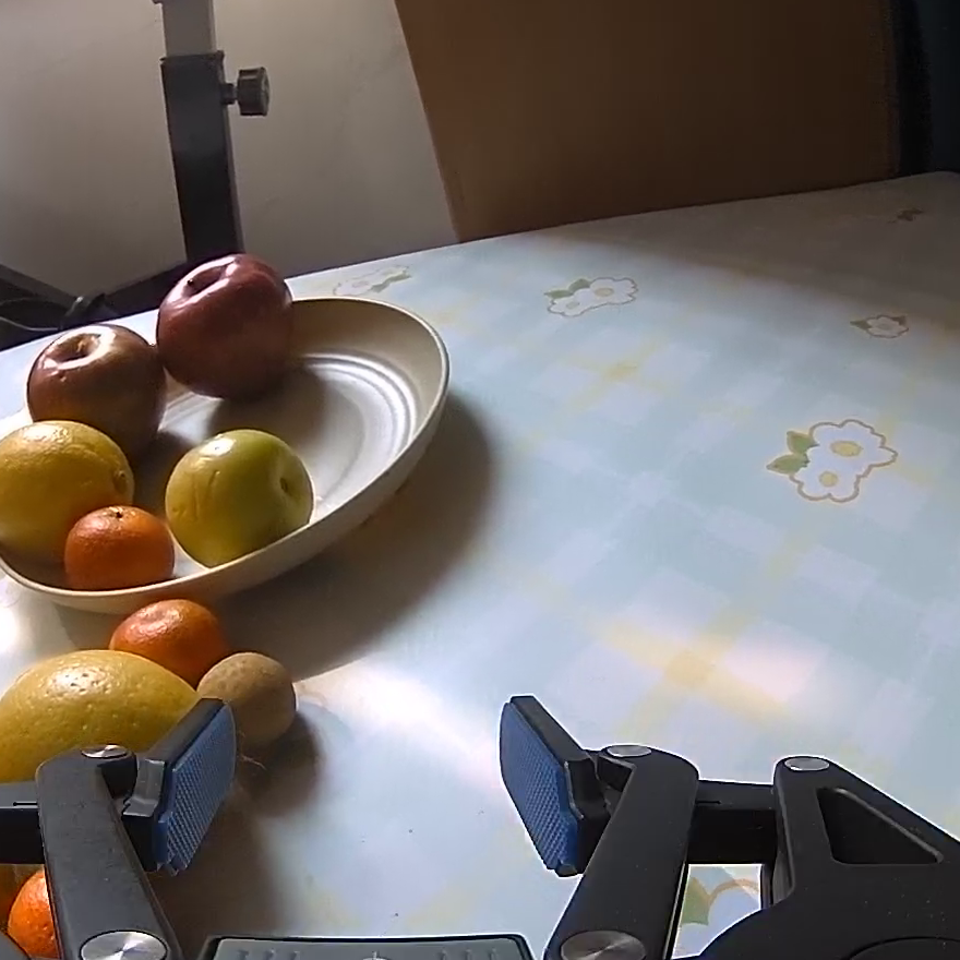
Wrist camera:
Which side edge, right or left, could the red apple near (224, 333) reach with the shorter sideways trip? left
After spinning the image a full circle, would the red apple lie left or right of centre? left
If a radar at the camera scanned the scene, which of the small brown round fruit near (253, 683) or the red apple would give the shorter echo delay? the small brown round fruit
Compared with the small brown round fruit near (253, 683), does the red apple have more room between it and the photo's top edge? no
